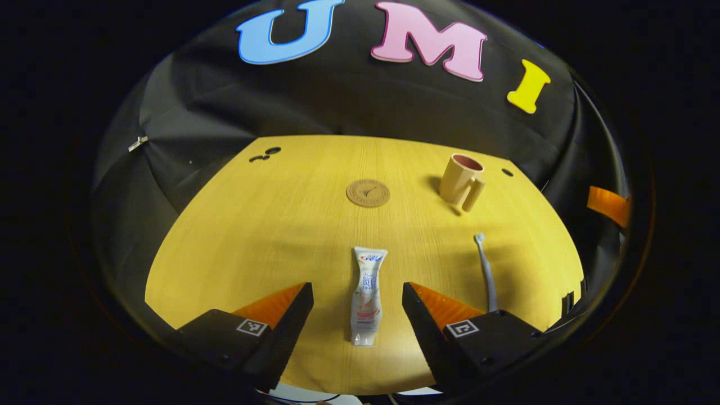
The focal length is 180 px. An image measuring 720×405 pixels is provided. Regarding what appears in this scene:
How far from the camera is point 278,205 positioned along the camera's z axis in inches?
12.60

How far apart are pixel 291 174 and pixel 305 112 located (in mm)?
279

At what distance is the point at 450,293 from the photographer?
0.684 ft

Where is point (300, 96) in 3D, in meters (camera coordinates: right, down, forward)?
(-0.189, -0.395, 0.438)

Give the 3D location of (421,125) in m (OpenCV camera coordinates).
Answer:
(0.203, -0.315, 0.526)

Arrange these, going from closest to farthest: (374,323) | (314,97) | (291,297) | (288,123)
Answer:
(291,297), (374,323), (314,97), (288,123)

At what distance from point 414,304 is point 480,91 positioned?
66.0 centimetres

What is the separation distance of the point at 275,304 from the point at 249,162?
19.46 inches

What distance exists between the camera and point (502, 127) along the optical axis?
1.479 ft

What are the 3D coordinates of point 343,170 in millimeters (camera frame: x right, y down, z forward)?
(-41, -105, 427)

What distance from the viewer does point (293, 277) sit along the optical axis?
0.713 feet

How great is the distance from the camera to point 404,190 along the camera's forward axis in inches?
15.03

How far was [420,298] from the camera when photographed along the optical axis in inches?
4.36

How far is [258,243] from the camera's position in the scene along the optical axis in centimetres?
25.2

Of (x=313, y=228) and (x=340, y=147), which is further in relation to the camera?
(x=340, y=147)

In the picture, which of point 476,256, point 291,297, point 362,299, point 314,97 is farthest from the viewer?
point 314,97

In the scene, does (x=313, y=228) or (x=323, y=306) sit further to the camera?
(x=313, y=228)

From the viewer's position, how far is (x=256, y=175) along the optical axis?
0.394 m

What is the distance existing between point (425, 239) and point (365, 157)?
31.4 centimetres

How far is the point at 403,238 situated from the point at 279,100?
577 mm

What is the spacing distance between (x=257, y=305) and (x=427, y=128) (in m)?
0.656

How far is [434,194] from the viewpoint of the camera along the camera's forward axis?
37.9 cm

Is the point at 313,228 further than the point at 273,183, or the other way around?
the point at 273,183
